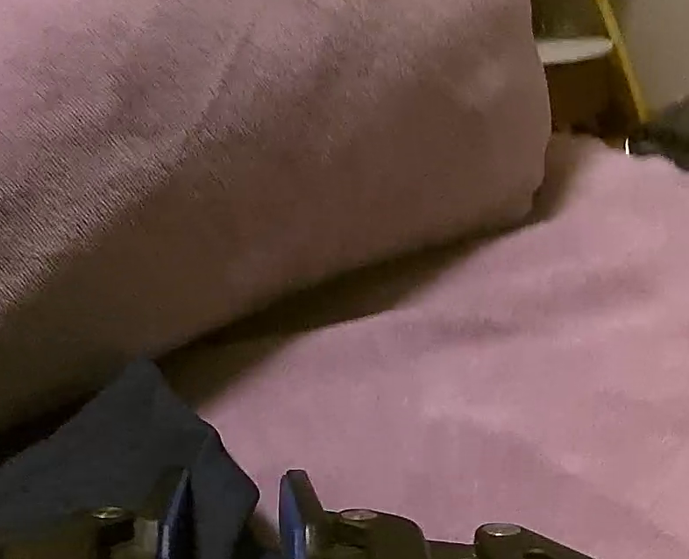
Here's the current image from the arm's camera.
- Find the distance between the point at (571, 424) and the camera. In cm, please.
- 18 cm
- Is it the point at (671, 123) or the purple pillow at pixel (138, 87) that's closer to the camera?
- the purple pillow at pixel (138, 87)
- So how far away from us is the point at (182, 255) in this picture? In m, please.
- 0.21 m
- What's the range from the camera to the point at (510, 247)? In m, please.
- 0.27 m
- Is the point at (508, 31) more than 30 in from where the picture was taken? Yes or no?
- no
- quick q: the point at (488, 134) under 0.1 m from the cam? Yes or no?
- no
